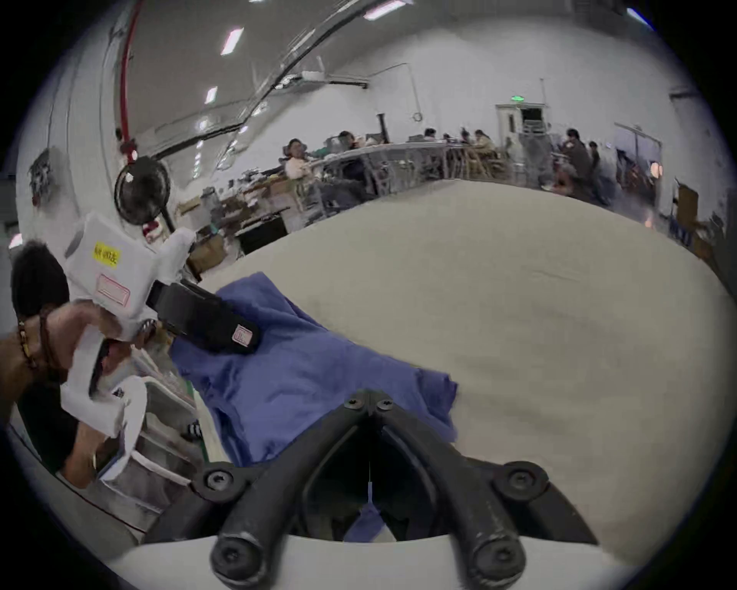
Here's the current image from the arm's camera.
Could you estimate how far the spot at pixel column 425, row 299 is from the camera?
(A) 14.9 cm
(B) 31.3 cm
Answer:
B
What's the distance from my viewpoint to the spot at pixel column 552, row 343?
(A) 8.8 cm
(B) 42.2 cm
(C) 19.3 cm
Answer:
C
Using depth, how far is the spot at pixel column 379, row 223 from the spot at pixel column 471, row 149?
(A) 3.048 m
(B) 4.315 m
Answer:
B
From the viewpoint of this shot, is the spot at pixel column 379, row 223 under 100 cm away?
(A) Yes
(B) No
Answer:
A
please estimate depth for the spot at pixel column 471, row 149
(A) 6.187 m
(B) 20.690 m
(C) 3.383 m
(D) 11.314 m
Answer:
C
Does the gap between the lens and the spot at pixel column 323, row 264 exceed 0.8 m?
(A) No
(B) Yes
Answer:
A
